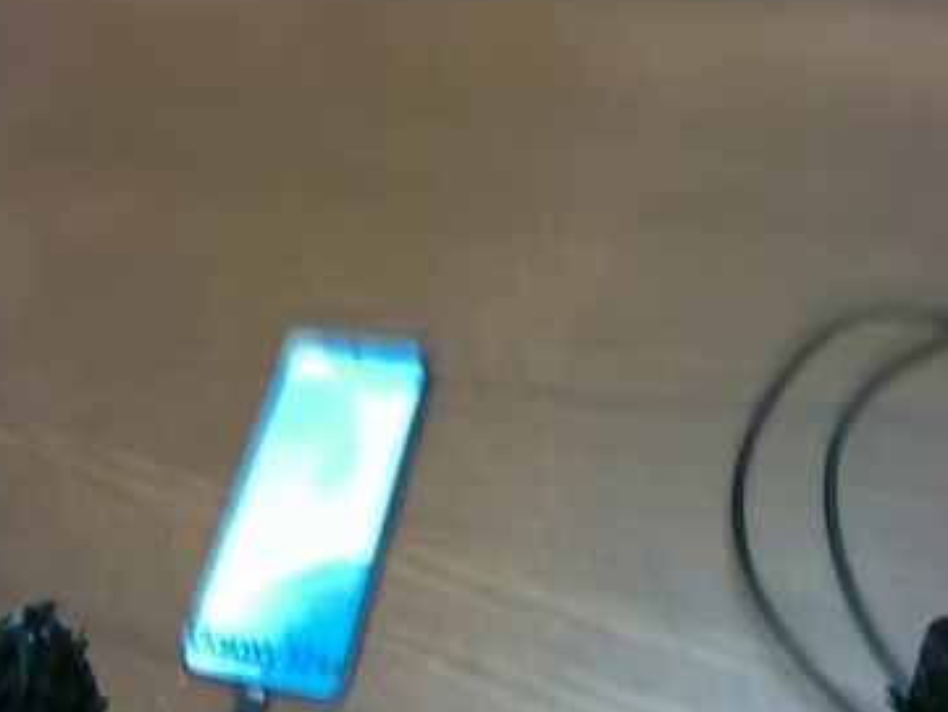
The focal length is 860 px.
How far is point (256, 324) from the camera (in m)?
0.453
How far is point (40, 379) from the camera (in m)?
0.463
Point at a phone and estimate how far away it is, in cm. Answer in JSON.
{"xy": [277, 623], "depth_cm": 35.6}
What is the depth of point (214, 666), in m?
0.354
